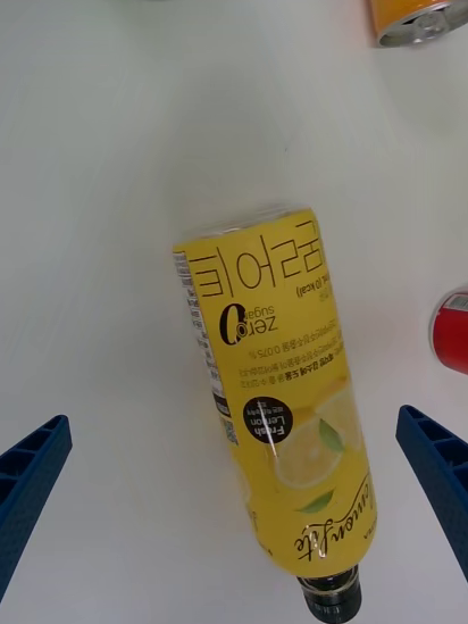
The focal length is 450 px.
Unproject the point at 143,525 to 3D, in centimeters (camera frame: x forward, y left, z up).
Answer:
(22.7, 4.5, -10.7)

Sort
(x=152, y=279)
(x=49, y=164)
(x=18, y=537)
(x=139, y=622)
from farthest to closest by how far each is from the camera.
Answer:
(x=139, y=622), (x=152, y=279), (x=49, y=164), (x=18, y=537)

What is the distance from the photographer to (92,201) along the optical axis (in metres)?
0.197

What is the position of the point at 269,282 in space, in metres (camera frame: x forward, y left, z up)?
(0.166, -0.013, 0.011)

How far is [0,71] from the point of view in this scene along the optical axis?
0.176 m

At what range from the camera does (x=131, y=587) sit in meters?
0.229

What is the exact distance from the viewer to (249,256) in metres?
0.163

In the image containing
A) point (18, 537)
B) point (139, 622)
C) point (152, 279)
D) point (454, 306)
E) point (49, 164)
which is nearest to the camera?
point (18, 537)

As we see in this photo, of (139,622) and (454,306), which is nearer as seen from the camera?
(139,622)

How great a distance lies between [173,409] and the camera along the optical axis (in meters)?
0.225

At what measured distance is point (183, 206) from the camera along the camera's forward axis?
0.699 feet

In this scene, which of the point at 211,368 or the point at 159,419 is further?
the point at 159,419

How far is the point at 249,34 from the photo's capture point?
21.4 centimetres

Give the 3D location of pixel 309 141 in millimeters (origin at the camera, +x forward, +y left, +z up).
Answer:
(234, -40, 91)

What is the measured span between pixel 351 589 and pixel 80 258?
20.6cm

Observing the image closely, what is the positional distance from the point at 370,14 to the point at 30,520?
0.924ft

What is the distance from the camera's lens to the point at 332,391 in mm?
184

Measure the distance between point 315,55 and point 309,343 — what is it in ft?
0.520

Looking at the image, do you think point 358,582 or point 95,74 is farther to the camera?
point 358,582

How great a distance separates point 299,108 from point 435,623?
1.181 feet

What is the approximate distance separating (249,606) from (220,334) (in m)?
0.180

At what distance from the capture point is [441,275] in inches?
11.15

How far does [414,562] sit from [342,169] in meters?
0.264
